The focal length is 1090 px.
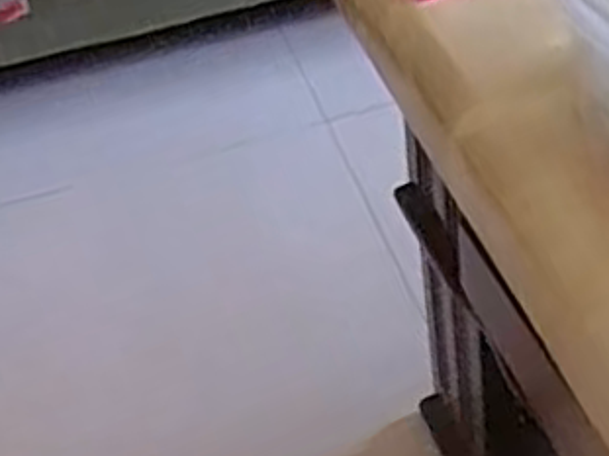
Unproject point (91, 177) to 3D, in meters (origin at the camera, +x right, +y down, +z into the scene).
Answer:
(-0.261, -0.063, 1.402)

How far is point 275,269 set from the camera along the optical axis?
1.372 m

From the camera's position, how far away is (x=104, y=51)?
144.0cm

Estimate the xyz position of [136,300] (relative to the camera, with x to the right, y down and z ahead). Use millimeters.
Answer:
(-201, 88, 1358)

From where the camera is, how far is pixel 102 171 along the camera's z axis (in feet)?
4.624

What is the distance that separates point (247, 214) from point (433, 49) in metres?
0.765

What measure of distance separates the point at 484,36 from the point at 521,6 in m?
0.027

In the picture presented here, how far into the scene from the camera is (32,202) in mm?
1392

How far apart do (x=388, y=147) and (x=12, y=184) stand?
0.465 metres

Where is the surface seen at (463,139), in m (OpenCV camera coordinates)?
(0.087, -0.049, 0.595)

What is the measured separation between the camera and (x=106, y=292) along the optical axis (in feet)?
4.456

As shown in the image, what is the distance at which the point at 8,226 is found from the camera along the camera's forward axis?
4.548 feet

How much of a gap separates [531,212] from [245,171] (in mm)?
858

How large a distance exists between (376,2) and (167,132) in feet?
2.567

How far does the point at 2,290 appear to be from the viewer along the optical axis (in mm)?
1369

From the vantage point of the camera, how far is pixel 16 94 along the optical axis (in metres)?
1.449

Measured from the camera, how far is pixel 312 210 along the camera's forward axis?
1.380 m
